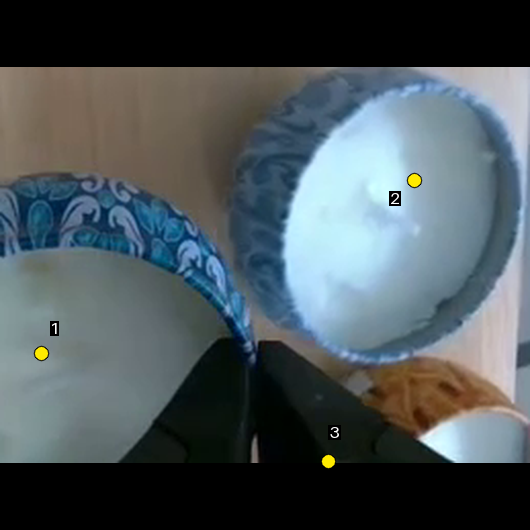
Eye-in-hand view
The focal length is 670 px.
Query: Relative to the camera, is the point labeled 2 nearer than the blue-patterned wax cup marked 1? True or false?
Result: false
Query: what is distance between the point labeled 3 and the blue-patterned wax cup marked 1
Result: approximately 2.1 inches
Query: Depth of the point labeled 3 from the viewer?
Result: approximately 2.6 inches
